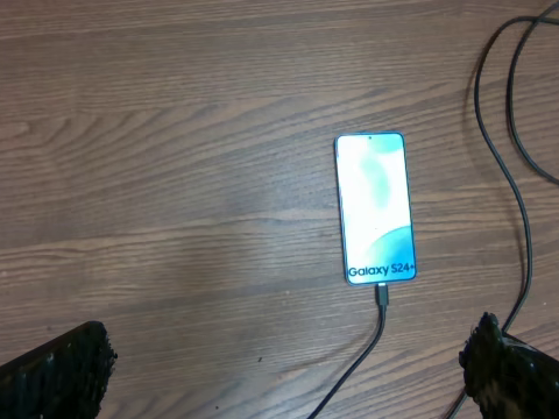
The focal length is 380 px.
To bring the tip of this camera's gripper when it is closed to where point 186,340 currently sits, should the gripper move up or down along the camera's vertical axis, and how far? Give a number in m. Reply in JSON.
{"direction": "down", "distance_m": 0.096}

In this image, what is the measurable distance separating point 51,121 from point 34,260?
13.8 cm

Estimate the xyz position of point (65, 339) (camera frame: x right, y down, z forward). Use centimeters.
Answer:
(-4.6, 2.8, 8.2)

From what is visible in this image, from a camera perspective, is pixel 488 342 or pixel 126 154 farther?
pixel 126 154

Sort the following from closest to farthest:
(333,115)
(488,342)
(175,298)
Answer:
(488,342) → (175,298) → (333,115)

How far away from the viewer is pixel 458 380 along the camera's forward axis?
393 mm

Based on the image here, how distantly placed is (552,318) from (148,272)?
440 millimetres

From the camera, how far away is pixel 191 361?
376mm

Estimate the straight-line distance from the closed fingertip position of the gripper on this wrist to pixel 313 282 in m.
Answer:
0.300

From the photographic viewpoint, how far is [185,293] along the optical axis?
0.381 meters

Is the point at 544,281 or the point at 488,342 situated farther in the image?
the point at 544,281

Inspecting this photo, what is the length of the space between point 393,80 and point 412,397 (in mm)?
342

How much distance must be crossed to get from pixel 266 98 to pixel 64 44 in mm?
212

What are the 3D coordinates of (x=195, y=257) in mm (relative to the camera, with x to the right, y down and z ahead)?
(-84, 49, 384)

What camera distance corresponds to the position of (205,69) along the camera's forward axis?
401 millimetres

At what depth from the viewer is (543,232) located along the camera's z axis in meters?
0.413

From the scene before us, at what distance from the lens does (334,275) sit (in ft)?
1.288

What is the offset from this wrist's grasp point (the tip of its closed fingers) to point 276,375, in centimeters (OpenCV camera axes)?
(-0.6, 13.4, 28.6)

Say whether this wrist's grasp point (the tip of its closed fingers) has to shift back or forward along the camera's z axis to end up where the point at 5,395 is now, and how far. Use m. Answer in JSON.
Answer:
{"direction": "back", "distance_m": 0.030}

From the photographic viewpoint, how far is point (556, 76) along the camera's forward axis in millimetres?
430

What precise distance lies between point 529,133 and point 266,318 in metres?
0.363

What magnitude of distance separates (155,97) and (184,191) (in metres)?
0.103

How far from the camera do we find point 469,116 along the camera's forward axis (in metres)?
0.418

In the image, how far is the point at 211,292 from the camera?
383mm

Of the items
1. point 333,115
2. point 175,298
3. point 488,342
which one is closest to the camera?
point 488,342

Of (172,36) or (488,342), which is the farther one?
(172,36)

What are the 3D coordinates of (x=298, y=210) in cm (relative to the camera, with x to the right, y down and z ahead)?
(2.0, 0.1, 39.6)
